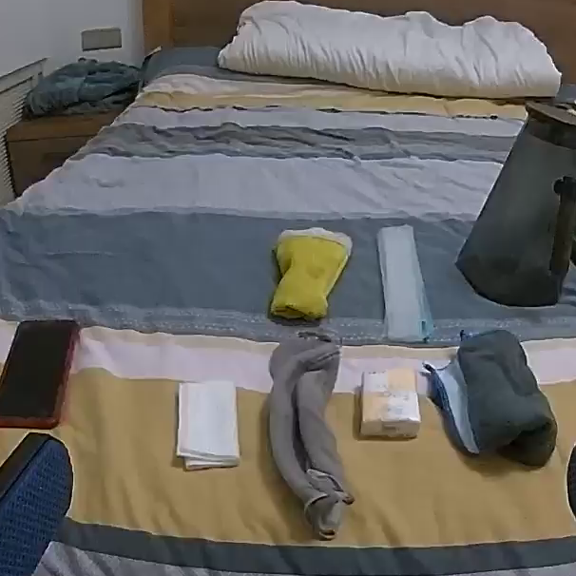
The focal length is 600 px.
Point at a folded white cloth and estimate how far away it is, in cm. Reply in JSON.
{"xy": [208, 425], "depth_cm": 48.3}
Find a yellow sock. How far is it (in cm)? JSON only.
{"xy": [308, 278], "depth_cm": 66.6}
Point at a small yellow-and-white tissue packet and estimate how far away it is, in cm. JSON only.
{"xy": [389, 406], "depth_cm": 50.6}
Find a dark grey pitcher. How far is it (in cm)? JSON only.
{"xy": [527, 206], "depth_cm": 63.6}
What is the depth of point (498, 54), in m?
1.632
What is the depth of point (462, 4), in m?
1.918
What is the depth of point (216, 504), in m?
0.423
